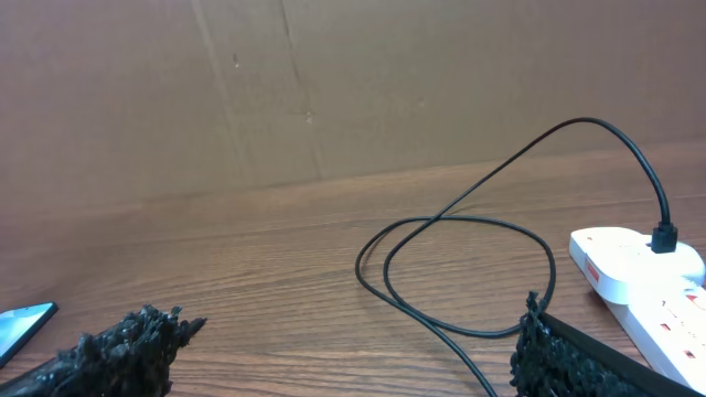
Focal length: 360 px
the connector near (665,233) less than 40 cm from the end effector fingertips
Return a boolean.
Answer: True
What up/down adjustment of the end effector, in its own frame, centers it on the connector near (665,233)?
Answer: 6.2 cm down
